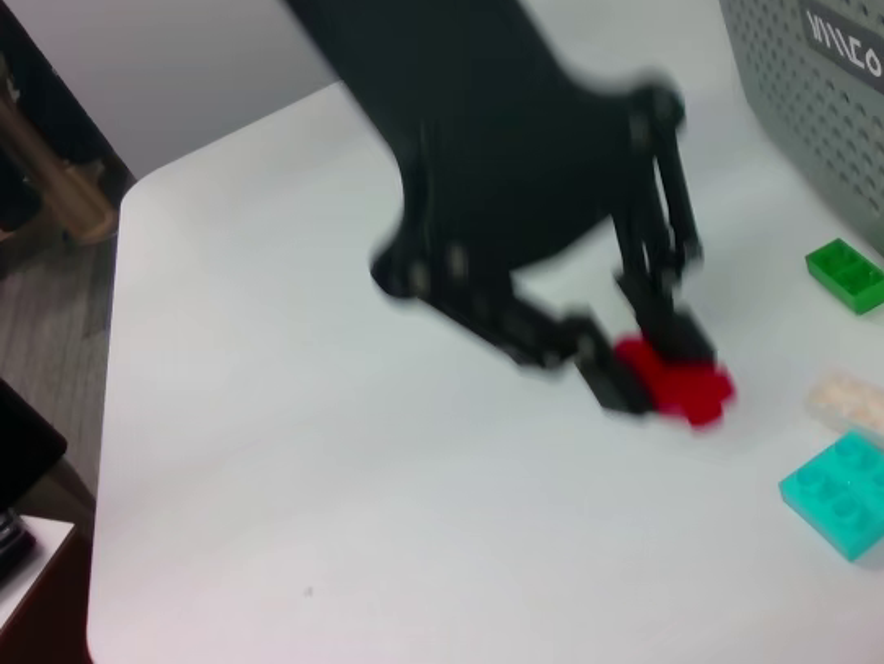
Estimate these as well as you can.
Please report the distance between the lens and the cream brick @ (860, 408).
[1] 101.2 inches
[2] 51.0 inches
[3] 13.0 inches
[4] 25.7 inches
3
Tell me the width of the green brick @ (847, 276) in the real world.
0.7 inches
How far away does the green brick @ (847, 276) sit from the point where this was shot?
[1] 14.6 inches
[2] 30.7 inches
1
